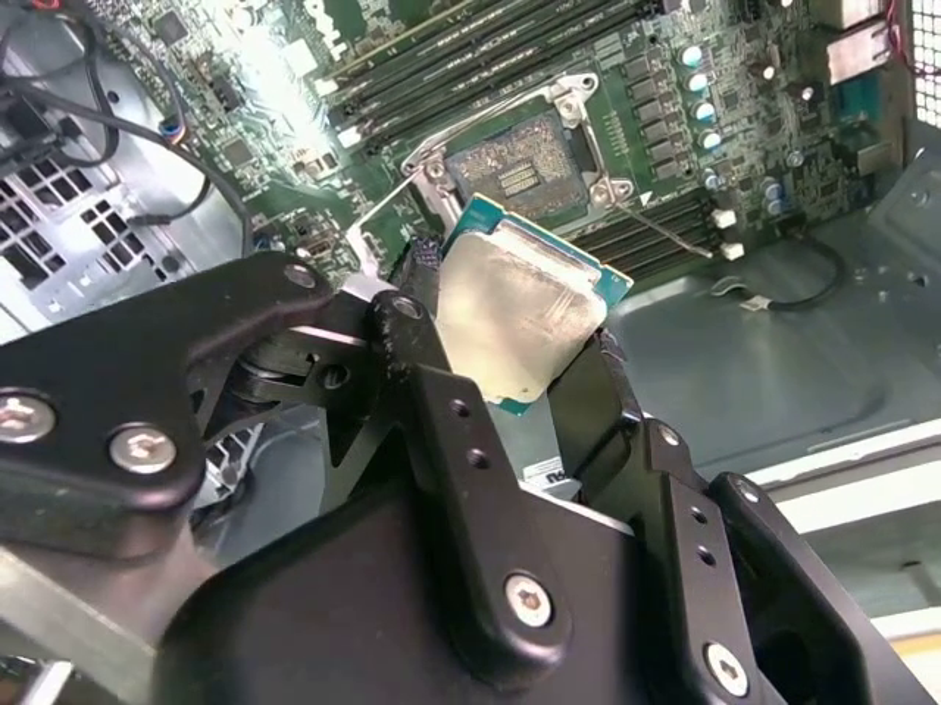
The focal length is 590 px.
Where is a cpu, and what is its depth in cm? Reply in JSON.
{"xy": [516, 312], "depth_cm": 14.3}
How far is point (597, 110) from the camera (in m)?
0.276
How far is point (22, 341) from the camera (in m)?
0.064
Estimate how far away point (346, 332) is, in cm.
10.6
